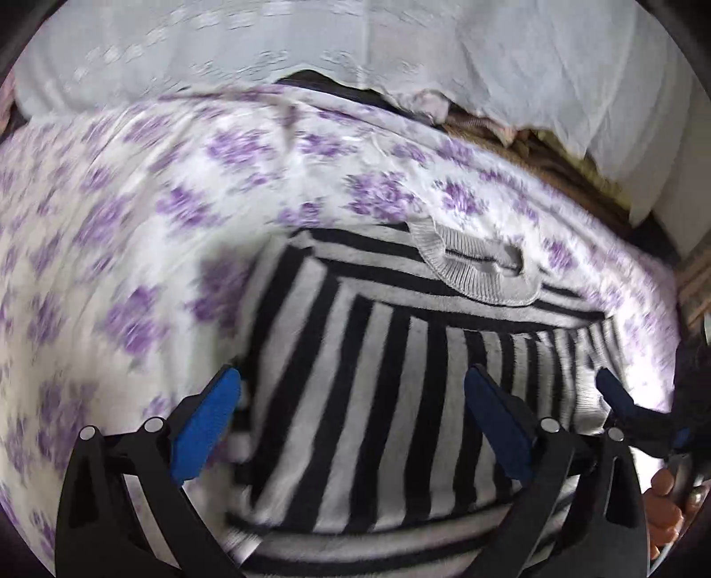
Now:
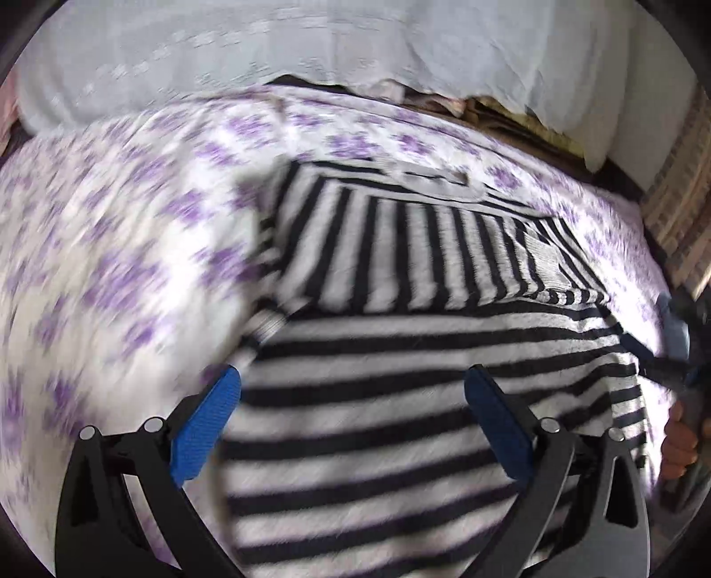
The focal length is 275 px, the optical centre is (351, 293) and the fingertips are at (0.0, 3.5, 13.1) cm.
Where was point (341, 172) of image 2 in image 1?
[361, 253]
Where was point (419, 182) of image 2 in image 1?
[464, 271]
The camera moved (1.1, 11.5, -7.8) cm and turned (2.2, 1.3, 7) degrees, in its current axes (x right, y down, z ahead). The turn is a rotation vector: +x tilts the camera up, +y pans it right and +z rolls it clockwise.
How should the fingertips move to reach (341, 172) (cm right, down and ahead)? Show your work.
Match in image 1: (361, 253)
Lens distortion: too large to triangulate
Depth ~ 29.1 cm
Right of the camera ~ -1.2 cm
Down from the camera ~ -13.8 cm
From the fingertips = (right, down, depth) - fingertips = (-1.2, -13.8, 29.1) - (0.0, 3.5, 13.1) = (-1.2, -17.3, 16.0) cm
Is that point where the fingertips would close? no
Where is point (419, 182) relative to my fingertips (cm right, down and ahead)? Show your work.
Match in image 1: (464, 271)
Lens distortion: too large to triangulate
Depth ~ 31.1 cm
Right of the camera ~ 8.3 cm
Down from the camera ~ -13.7 cm
From the fingertips = (right, down, depth) - fingertips = (8.3, -13.7, 31.1) - (0.0, 3.5, 13.1) = (8.3, -17.2, 18.0) cm
Is that point where the fingertips would close? no
